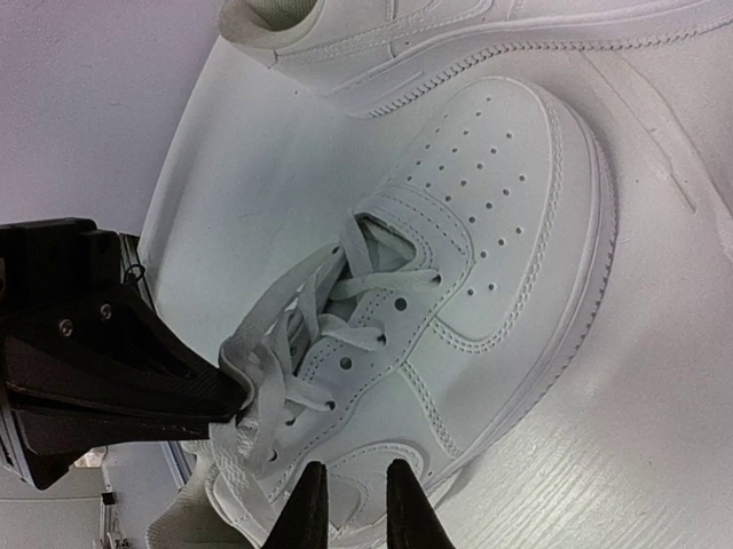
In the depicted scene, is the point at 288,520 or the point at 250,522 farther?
the point at 250,522

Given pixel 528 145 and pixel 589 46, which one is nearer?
pixel 528 145

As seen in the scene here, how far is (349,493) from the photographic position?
0.124 m

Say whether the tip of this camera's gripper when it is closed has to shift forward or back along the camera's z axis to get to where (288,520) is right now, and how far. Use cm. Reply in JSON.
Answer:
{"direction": "back", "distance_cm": 2.8}

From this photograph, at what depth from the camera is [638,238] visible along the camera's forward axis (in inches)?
5.13

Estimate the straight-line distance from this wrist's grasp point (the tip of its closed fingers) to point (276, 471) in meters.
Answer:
0.038

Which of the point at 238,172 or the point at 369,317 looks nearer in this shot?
the point at 369,317

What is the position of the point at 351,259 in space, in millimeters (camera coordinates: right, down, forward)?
(-2, -5, 133)

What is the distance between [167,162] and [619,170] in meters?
0.622

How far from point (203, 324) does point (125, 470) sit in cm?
44.4

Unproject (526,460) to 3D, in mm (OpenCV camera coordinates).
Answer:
(74, 82, 150)

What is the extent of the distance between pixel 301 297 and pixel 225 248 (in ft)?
0.870

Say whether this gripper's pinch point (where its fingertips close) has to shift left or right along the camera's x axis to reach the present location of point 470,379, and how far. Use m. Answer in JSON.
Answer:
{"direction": "right", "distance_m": 0.035}

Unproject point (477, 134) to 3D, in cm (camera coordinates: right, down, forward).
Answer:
(4.1, -4.9, 12.6)

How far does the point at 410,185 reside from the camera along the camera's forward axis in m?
0.133

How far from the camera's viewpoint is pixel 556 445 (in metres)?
0.142

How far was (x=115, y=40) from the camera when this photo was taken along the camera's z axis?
17.88 inches

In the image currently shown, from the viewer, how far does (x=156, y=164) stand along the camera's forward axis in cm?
60.2

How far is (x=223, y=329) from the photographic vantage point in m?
0.350

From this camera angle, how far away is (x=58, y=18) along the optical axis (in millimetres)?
387

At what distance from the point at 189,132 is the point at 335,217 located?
0.393m

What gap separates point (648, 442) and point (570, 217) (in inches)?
3.70

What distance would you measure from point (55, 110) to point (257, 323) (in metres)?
0.610

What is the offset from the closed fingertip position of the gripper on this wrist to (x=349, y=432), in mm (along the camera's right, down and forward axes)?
(-5, 0, 28)

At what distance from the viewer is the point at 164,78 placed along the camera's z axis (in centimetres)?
53.2

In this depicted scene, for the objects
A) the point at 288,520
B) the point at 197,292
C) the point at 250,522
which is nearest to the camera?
the point at 288,520

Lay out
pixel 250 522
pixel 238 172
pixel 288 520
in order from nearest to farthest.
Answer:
pixel 288 520
pixel 250 522
pixel 238 172
